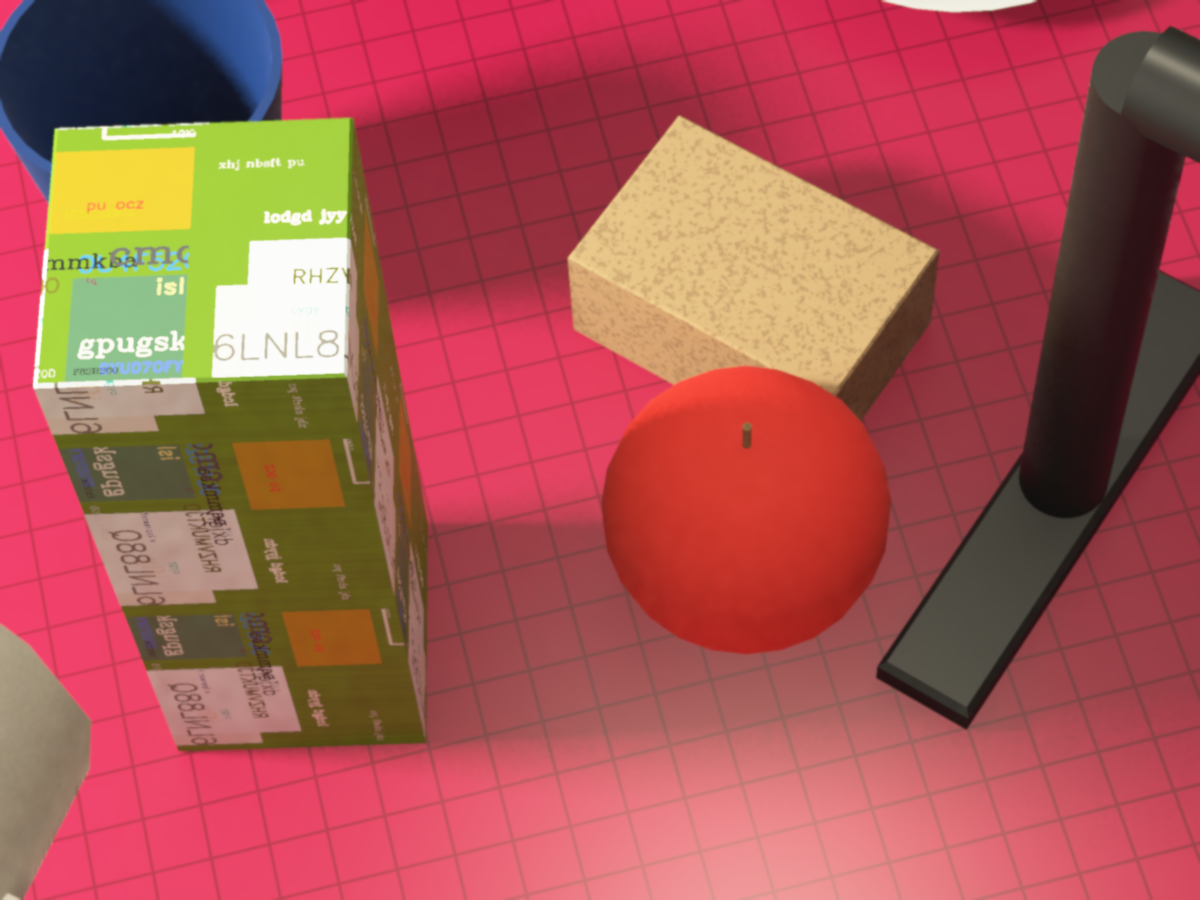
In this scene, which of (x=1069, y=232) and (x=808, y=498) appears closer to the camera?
(x=1069, y=232)

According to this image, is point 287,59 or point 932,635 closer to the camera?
point 932,635

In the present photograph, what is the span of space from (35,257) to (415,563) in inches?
7.30

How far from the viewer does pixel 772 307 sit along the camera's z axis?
34.44 inches

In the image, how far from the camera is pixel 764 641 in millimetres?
831

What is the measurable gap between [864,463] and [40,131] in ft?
0.875

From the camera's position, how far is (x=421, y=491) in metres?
0.871

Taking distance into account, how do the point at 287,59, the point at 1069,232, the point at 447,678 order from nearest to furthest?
the point at 1069,232, the point at 447,678, the point at 287,59

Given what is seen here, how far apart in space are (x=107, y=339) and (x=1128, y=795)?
0.329 m

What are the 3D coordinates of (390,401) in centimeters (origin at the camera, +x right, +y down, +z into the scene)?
(-5.5, -1.3, 78.2)

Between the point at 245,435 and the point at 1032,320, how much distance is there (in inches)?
12.19

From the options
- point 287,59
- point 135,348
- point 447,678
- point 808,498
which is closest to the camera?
point 135,348

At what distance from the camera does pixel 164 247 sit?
69.4cm

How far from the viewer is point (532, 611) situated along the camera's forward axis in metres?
0.877

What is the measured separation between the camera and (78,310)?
0.686 m

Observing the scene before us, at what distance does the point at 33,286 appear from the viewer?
93.8 centimetres

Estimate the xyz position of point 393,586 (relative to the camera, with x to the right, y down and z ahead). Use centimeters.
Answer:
(-5.3, 3.5, 77.2)

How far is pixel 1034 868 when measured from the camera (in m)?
0.833

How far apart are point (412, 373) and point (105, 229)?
0.229 m

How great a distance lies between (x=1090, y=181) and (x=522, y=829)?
0.250 metres

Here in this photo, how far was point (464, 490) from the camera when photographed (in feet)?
2.943

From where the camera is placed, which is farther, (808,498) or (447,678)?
(447,678)

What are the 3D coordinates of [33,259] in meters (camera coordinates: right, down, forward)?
(-0.178, -0.060, 0.942)
